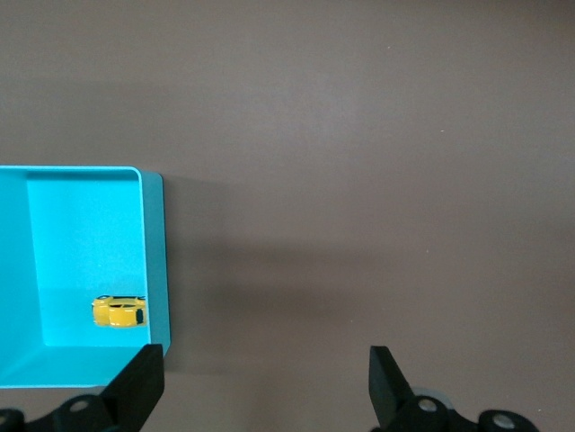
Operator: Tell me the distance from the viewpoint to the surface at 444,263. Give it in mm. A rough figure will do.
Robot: 576mm
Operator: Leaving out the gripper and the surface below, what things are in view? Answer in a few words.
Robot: a blue bin and a yellow toy car
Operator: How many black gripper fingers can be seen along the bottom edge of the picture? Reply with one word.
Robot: Two
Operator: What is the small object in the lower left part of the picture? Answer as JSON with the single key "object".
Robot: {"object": "toy car"}
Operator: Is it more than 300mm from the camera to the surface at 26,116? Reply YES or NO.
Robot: YES
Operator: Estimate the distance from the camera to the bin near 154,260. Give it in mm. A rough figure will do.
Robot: 522mm
